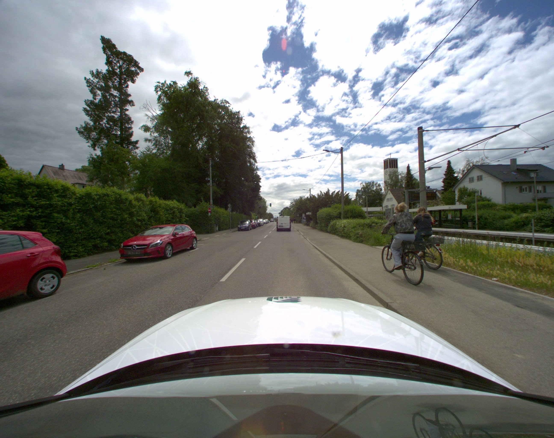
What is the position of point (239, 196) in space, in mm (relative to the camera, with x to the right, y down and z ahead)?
(-9921, -4907, 49254)

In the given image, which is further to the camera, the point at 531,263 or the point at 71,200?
the point at 71,200

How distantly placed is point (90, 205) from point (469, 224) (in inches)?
1327

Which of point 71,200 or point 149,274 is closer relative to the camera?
point 149,274

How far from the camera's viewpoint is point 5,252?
12.6ft

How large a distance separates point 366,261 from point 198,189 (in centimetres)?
3293

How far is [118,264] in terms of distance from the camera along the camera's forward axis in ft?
26.0

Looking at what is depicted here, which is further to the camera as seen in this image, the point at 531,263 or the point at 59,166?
the point at 59,166

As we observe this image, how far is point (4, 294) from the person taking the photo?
150 inches

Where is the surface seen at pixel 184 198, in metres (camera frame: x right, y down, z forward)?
(-14.07, -2.78, 30.11)

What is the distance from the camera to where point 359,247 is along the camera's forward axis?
1067 cm

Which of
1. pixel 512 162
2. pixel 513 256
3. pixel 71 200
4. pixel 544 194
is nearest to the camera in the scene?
pixel 513 256

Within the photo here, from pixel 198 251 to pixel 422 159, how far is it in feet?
42.3

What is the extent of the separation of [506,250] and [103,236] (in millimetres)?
15973

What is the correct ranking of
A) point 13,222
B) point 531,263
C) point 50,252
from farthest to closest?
1. point 13,222
2. point 531,263
3. point 50,252

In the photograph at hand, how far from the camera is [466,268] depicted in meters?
5.64

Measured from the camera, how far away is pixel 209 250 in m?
10.4

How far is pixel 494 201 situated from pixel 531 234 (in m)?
30.7

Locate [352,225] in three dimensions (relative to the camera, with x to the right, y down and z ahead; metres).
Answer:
(5.11, 0.56, 14.77)

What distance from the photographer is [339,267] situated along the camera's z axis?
646 centimetres

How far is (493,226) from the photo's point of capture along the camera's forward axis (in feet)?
67.9

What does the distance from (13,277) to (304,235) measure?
57.1 feet

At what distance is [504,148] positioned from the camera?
1089 cm
